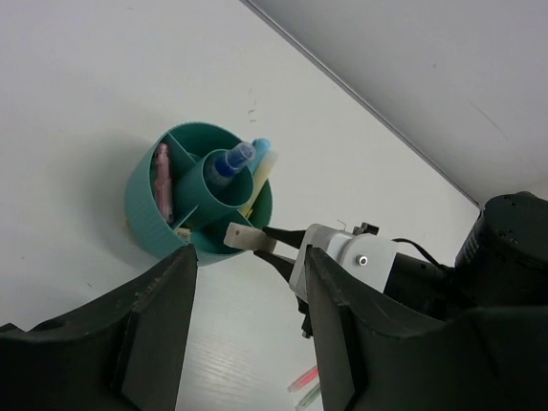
Input: From the camera's point of view, is the point at 378,260 more than 30 cm away? Answer yes or no.
Output: No
Input: How far does the camera sit from the point at 194,212 in centimeters? No need to be exact. Just the number.
Output: 38
Input: Tell me the distance from the viewpoint to the point at 276,214. (in centimeters) No need to be exact. Just the number.
Output: 56
Input: I'm wondering how far the point at 204,41 is from the point at 276,214. (in centimeters) No need to be exact. Just the number.
Output: 29
Input: What is the distance between the camera and the point at 207,104 in centimeters? No need to be exact. Just the number.
Output: 54
Input: Please report how much more distance separates the camera from the point at 257,36 than from the point at 204,41. (in centimeters) No need to be exact. Just the number.
Output: 9
Input: Estimate the distance between the camera and the point at 429,132. (in centimeters) No need to be exact. Just the number.
Output: 94
